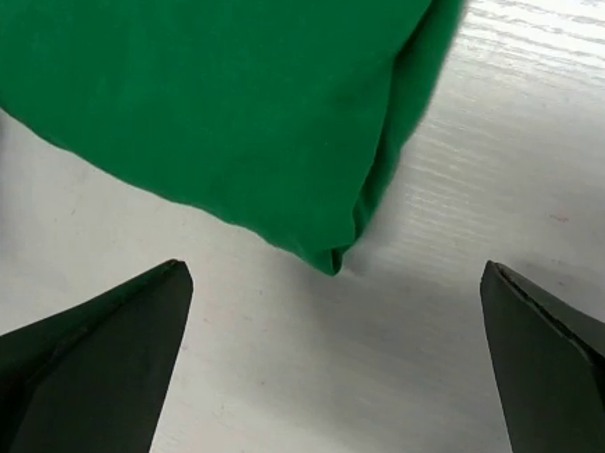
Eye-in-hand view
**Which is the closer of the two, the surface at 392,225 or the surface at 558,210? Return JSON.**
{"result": "surface at 558,210"}

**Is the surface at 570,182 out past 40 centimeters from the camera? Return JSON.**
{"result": false}

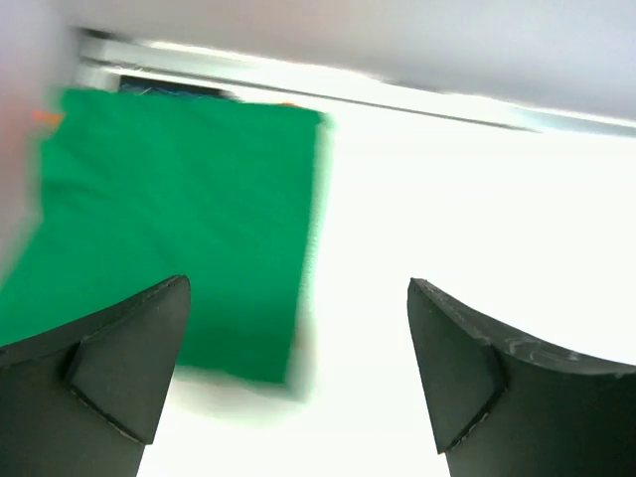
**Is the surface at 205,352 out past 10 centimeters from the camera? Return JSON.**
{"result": true}

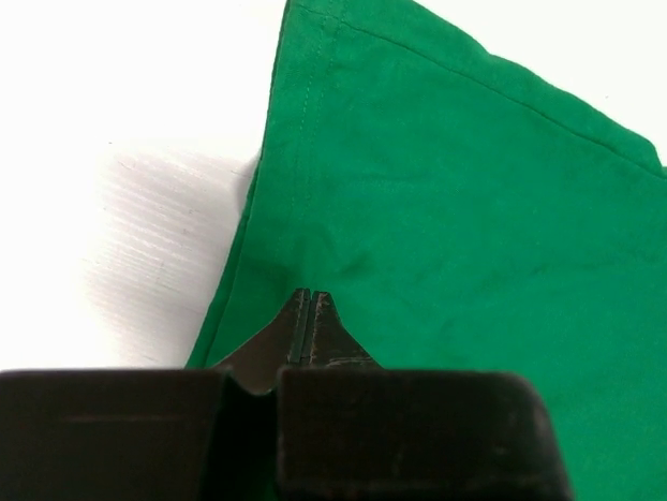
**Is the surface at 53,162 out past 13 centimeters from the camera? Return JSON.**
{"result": true}

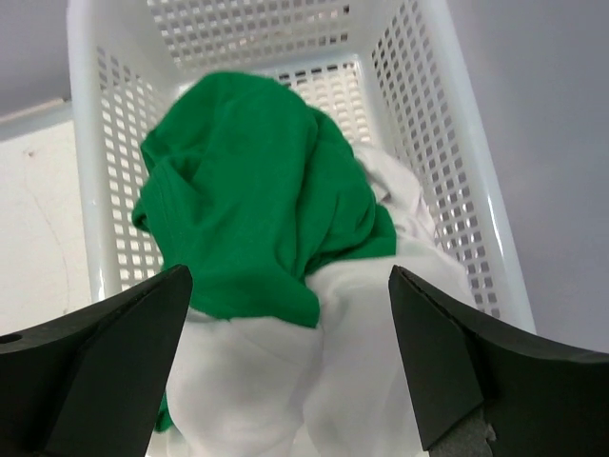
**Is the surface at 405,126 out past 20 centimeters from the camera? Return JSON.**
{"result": true}

